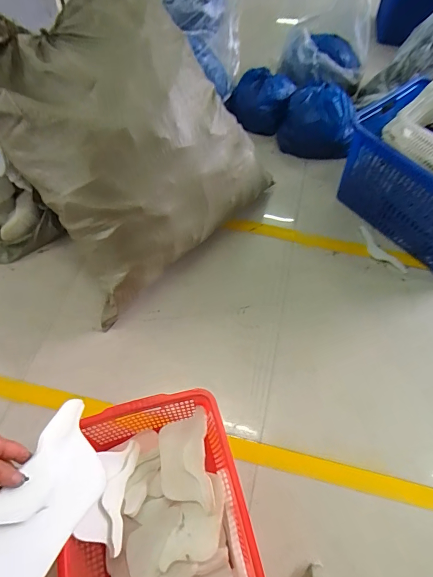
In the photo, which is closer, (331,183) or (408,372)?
(408,372)

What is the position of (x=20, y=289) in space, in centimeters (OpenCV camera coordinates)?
(-72.2, 0.3, 129.5)

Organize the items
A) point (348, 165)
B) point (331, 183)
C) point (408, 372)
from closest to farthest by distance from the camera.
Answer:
point (408, 372) → point (348, 165) → point (331, 183)

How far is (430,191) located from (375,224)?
0.845 feet

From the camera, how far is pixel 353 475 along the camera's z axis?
1.040 metres

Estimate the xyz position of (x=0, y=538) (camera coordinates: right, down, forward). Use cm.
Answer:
(-26.8, 31.1, 43.7)

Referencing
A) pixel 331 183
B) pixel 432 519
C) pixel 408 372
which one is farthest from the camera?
pixel 331 183

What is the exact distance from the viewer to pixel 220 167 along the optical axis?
1.127 m

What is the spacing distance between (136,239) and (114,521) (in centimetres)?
73.4

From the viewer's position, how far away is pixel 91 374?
120.5cm

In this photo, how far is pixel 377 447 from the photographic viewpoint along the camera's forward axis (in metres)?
1.128

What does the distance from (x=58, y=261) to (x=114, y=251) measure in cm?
38.4

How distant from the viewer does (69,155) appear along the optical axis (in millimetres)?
927

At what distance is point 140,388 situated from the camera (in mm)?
1199

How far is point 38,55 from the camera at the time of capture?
3.290ft

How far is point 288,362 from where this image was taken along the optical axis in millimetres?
1211

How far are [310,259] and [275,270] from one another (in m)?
0.159

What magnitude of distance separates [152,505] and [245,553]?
26.7cm

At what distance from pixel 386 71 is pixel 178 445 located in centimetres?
185.9

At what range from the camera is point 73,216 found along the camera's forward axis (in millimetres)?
1050

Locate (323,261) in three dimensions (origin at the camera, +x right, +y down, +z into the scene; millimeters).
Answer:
(427, -108, 1402)

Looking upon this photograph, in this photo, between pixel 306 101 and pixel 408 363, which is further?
pixel 306 101

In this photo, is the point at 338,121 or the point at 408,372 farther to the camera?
the point at 338,121
